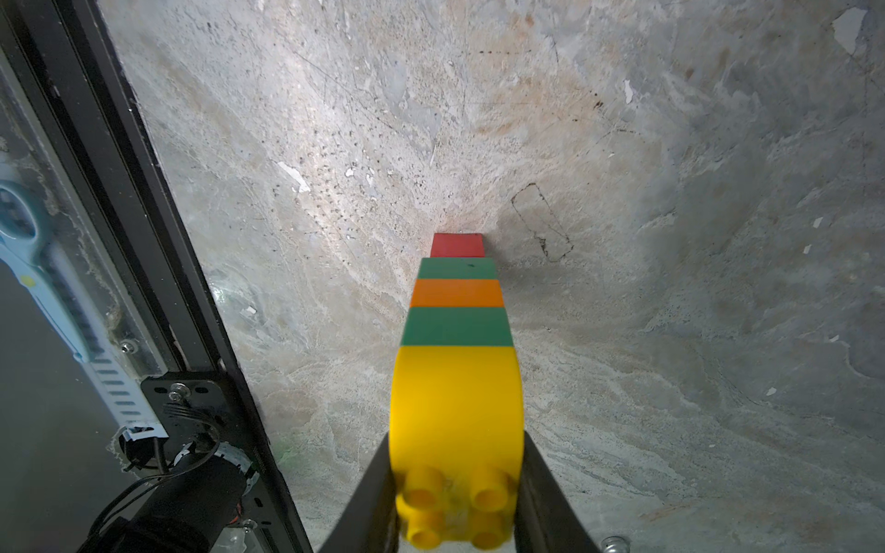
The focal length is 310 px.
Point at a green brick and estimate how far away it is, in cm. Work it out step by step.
Location: (434, 325)
Edges: (405, 326), (509, 326)
Span in the image = 509 - 405 = 104 px
Actual span ~ 3.1 cm
Depth = focal length * actual span / span in the image = 310 * 3.1 / 104 = 9.2 cm
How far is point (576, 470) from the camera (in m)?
0.31
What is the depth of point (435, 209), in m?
0.20
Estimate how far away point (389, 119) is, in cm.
18.4
